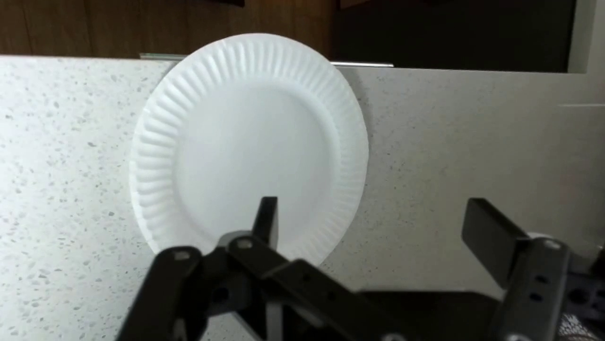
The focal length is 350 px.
### what's the real distance point (332, 24) to point (571, 126)
932 millimeters

### So how far away from us is point (332, 24) in this picture?
1366 millimeters

### Give me the depth of point (413, 251).
464 millimeters

### Is point (554, 81) nearer than 1500 millimeters to the camera or not?
yes

### Tell me the distance between the camera and point (516, 35).
794 millimeters

### Is point (571, 126) located more distant from the camera compared to point (590, 225)?
no

